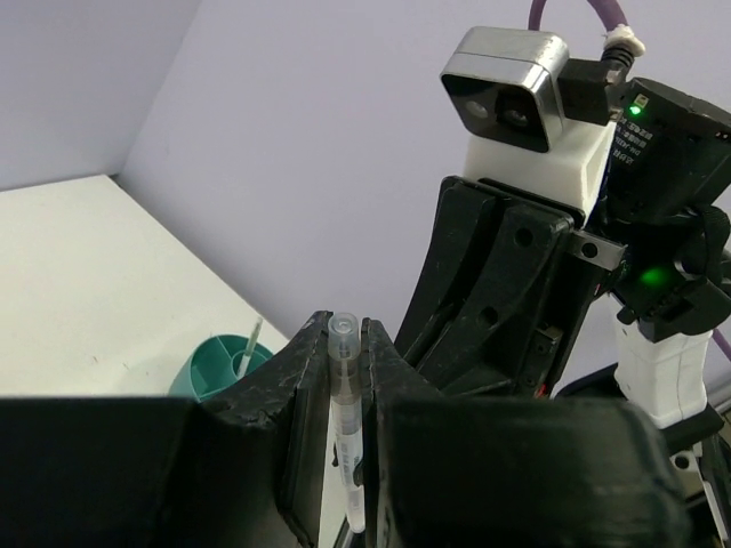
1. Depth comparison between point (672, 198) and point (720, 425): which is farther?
point (720, 425)
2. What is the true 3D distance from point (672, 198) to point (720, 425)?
31.8cm
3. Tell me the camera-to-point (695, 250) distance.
24.6cm
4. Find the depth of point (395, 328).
81.9cm
